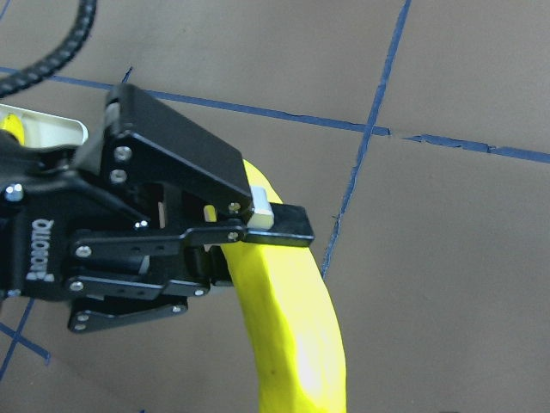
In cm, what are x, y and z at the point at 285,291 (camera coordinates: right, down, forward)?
(0.4, 3.6, 16.6)

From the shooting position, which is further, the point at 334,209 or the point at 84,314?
the point at 334,209

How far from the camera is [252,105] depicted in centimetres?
52.7

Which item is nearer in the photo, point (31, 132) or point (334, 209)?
point (334, 209)

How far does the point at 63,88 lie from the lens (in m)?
0.675

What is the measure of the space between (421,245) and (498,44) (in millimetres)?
238

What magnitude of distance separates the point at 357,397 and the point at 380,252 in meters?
0.145

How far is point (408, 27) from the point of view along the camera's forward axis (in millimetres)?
476

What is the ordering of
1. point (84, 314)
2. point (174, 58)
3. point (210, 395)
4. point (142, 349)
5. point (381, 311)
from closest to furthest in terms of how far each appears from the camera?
point (84, 314)
point (381, 311)
point (210, 395)
point (142, 349)
point (174, 58)

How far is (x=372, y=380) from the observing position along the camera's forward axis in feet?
1.277

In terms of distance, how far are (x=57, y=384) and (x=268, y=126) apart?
17.15 inches

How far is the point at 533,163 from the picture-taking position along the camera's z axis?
38.9 centimetres

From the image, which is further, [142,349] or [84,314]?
[142,349]

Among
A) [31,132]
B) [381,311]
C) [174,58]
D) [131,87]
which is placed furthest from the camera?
[31,132]

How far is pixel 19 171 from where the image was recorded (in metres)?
0.136

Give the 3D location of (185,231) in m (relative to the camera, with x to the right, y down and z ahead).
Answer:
(-0.036, 0.011, 0.157)

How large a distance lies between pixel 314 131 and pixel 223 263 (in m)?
0.322

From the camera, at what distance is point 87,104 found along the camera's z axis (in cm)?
64.3

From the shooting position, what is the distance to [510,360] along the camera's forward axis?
35.4cm

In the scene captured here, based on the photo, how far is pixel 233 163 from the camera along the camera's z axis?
0.163 m

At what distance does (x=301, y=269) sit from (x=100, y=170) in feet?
0.296

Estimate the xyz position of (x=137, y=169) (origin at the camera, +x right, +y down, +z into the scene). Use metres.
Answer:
(-0.049, -0.013, 0.139)

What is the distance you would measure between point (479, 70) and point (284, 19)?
0.859ft
